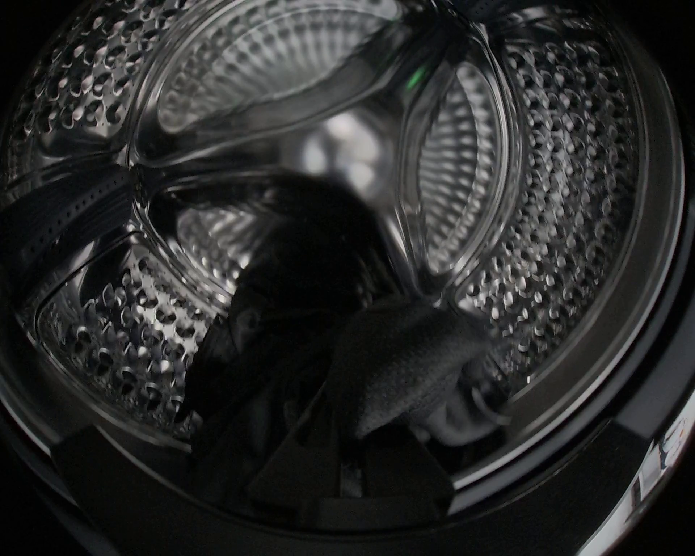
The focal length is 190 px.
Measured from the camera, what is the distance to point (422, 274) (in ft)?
0.832

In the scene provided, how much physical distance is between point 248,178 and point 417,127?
0.565ft

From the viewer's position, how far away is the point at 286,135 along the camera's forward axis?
13.8 centimetres

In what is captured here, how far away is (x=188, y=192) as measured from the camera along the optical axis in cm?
15.6

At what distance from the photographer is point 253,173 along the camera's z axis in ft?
0.513

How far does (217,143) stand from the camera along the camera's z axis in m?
0.135

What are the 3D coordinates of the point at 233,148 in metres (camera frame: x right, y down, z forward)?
(-0.108, -0.122, 0.140)

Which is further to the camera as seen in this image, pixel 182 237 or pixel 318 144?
pixel 182 237

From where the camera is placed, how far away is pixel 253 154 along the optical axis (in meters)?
0.145

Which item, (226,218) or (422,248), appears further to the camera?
(422,248)

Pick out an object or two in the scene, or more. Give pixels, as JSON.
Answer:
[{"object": "perforated steel drum", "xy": [565, 180]}]

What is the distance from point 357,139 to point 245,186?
0.386 ft

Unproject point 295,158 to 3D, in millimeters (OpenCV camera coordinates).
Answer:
(-47, -109, 152)

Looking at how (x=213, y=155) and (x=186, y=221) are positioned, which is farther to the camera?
(x=186, y=221)

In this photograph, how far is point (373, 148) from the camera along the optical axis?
0.153 m

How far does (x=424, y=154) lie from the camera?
0.521 ft

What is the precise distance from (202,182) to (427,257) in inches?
11.25

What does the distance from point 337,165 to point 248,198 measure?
0.316ft
